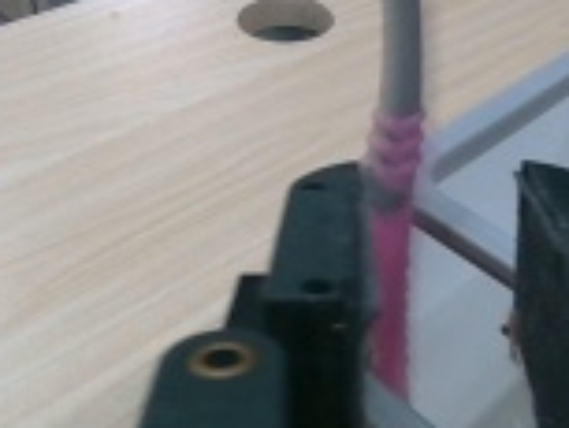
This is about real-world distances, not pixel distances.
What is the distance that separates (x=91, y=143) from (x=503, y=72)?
192 mm

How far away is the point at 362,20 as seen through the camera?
1.366 feet

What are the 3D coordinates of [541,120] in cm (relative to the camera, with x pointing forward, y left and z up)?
(16.5, -5.4, 2.0)

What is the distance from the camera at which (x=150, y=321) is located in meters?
0.26

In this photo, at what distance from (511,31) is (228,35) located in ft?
0.48

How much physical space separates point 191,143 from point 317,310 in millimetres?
265

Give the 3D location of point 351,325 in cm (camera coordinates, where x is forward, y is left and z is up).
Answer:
(7.6, -0.6, -1.0)

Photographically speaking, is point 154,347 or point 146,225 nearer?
point 154,347

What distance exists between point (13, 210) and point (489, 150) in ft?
0.66

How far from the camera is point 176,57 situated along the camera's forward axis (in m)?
0.39

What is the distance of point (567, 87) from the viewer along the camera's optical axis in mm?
167

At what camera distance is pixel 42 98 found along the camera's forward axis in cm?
35.7

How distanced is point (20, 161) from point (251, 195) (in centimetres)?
9.1

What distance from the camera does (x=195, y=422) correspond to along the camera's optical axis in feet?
0.21

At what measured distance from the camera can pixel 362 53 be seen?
0.39 metres

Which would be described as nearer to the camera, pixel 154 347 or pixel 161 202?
pixel 154 347

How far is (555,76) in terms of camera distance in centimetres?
16.4

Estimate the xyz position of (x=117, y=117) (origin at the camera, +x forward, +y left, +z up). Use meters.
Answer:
(0.348, 0.069, 0.041)

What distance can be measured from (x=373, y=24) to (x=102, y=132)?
0.510 feet

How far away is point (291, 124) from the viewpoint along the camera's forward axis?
344mm
